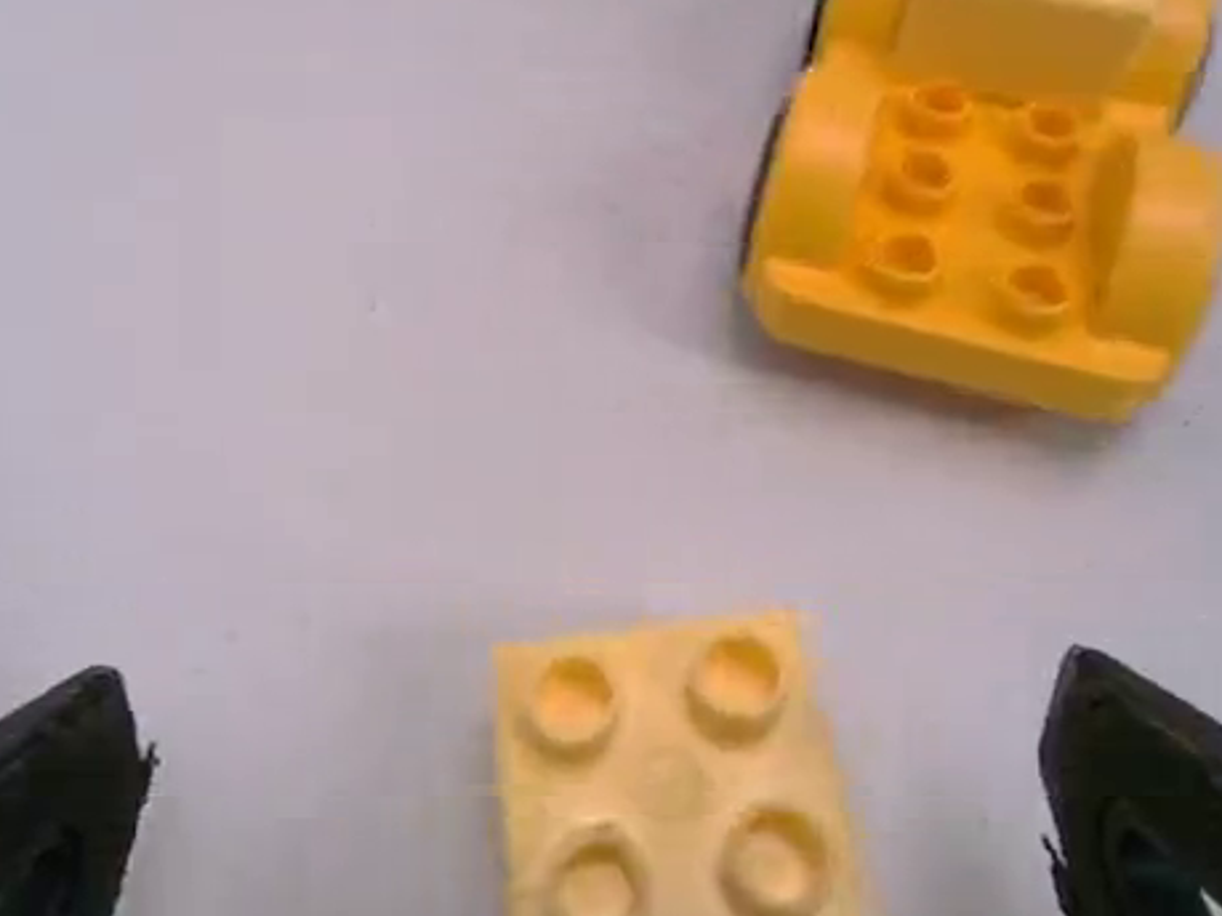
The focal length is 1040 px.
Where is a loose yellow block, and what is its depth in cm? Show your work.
Position in the image: (682, 792)
Edge pixels: (500, 808), (842, 787)
Size in pixels = sqrt((842 - 500)^2 + (808 - 787)^2) = 343 px
True size: about 3.2 cm
Depth = focal length * true size / size in pixels = 1040 * 3.2 / 343 = 9.7 cm
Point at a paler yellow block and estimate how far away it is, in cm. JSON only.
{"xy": [1034, 9], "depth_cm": 14.4}
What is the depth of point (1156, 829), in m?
0.08
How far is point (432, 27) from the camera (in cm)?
20.2
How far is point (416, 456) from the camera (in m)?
0.14
